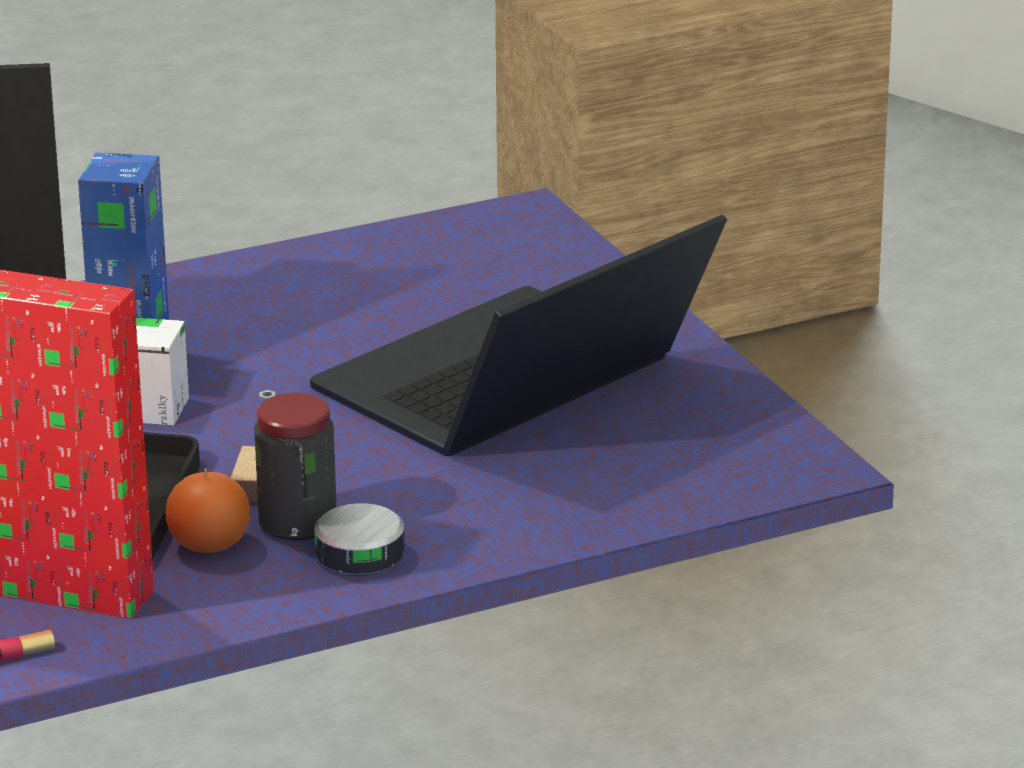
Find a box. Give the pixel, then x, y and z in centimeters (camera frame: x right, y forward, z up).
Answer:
(125, 228), at (-39.6, 343.2, 15.9)

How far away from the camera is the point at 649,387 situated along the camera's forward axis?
348.9 centimetres

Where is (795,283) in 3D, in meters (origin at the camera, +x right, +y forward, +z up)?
(0.430, 5.083, 0.152)

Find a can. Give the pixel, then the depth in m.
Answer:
(359, 539), 3.145 m

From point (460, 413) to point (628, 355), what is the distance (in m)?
0.246

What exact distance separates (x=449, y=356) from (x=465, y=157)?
218.8 centimetres

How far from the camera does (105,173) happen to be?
3428 millimetres

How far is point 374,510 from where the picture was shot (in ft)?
10.479

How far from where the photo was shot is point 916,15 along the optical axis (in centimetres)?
582.1

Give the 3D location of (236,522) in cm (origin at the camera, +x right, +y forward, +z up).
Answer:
(-26.0, 316.4, -13.1)

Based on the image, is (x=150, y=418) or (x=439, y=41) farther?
(x=439, y=41)

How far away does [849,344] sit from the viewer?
5.055 m

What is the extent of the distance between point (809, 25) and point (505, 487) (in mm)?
1765

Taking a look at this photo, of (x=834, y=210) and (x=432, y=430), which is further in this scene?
(x=834, y=210)

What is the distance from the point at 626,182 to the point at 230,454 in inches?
63.45

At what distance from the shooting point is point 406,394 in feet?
11.324

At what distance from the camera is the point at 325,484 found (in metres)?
3.195

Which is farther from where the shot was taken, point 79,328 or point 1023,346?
point 1023,346

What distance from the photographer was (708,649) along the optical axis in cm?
429.3
